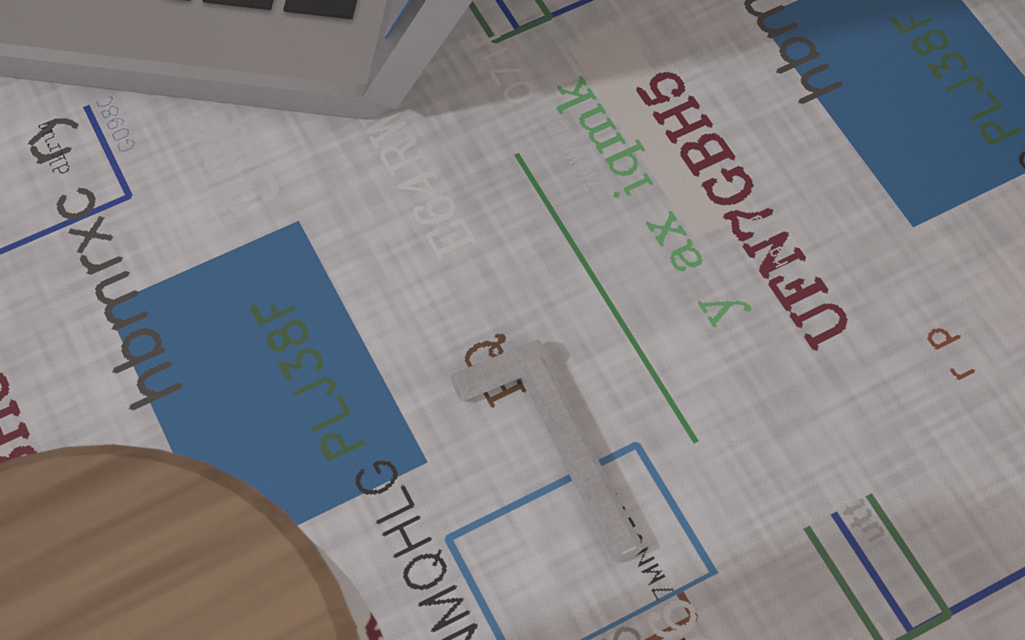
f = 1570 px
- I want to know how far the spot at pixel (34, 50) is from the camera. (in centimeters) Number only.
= 36
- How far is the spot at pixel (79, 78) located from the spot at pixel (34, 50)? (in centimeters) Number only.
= 1
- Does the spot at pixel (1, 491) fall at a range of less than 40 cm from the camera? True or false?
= true
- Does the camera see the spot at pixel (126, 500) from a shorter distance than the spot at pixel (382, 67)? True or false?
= true
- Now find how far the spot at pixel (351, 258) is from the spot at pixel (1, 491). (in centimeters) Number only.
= 18
